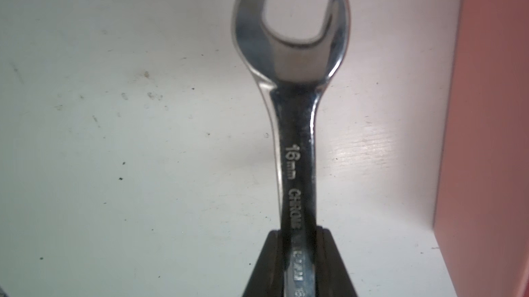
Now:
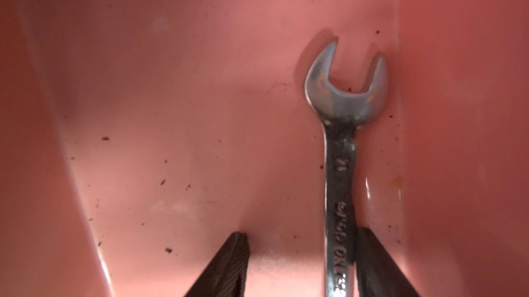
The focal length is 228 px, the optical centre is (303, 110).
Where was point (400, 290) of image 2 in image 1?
on the gripper
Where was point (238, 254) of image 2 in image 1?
on the gripper
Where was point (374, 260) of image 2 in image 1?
on the gripper
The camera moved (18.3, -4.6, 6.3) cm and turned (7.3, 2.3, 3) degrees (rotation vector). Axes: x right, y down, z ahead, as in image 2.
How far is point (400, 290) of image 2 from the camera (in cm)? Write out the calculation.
Match in image 1: it moves with the camera, so can't triangulate
Depth: about 6.2 cm
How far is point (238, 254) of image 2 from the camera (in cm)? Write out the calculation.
Match in image 1: it moves with the camera, so can't triangulate
Depth: about 8.2 cm
